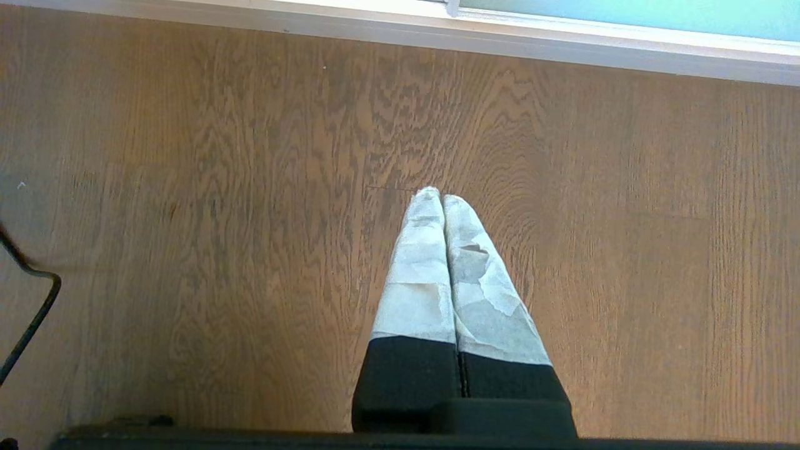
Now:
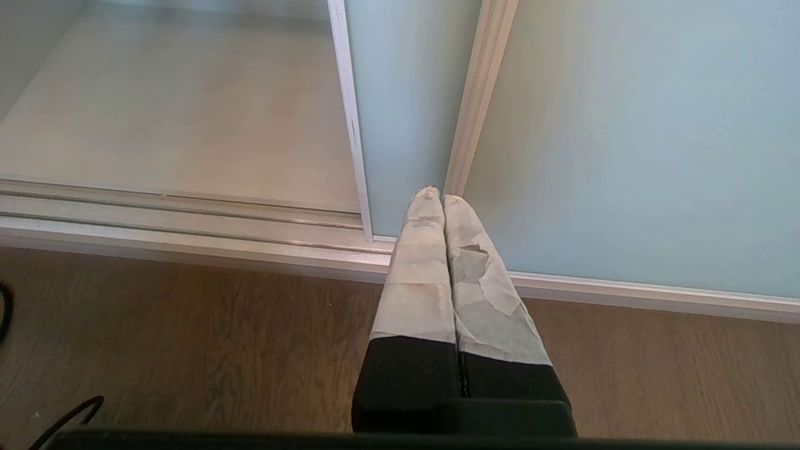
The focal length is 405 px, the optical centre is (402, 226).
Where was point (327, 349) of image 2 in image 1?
[323, 117]
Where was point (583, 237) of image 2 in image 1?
out of view
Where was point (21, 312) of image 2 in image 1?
out of view
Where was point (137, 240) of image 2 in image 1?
out of view
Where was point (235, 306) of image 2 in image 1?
[213, 70]
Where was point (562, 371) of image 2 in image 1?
[584, 143]
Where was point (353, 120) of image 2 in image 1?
out of view
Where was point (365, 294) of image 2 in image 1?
[365, 56]
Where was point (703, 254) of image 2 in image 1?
out of view
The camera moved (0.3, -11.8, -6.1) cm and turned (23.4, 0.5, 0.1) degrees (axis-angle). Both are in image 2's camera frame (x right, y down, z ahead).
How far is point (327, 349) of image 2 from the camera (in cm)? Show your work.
Match in image 1: (323, 117)
Lens distortion: small
Without the rotation = (323, 117) rotated by (-23.4, -0.5, -0.1) degrees = (321, 285)
Shift in y = 285 − 349 = -64 px
Pixels from centre = 285 − 226 = 59 px
Depth = (focal length × move down − pixels from centre × move ahead) ÷ shift = (405 × (-11.8) − 59 × (-6.1)) ÷ (-64) = (-4779 − (-359.9)) ÷ (-64) = -4419.1 ÷ (-64) = 69.0 cm
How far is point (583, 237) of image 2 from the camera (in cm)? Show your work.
Match in image 1: out of view, so can't triangulate
Depth by eye ≈ 54.4 cm
